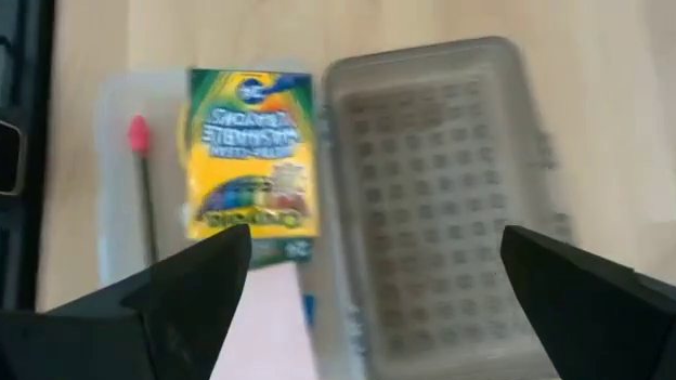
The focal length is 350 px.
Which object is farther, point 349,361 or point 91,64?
point 91,64

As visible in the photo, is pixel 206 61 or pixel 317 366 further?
pixel 206 61

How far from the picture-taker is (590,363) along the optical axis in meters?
0.075

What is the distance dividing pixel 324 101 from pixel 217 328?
18.9 centimetres

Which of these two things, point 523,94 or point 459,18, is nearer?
point 523,94

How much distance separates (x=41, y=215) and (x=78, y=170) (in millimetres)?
37

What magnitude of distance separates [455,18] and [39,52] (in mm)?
309

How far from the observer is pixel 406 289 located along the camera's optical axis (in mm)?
239

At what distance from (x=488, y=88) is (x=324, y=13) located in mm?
137

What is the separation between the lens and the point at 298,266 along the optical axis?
22.7cm

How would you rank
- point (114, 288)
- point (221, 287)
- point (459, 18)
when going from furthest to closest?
1. point (459, 18)
2. point (221, 287)
3. point (114, 288)

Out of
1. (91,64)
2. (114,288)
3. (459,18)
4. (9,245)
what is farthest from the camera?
(459,18)

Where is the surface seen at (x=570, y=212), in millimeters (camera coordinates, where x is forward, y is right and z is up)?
(270, 181, -18)

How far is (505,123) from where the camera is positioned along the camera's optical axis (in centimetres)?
25.3

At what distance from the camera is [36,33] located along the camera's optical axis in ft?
0.788

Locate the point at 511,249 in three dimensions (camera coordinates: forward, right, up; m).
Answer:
(0.103, 0.052, -0.018)

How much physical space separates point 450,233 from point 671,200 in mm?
199

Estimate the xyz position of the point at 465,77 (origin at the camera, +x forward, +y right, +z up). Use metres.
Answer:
(0.259, 0.094, 0.083)

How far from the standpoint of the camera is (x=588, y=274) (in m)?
0.076

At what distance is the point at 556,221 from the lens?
10.33 inches

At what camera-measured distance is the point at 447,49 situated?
9.48 inches

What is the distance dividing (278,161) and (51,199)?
0.523 feet

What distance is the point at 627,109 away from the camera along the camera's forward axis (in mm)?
292
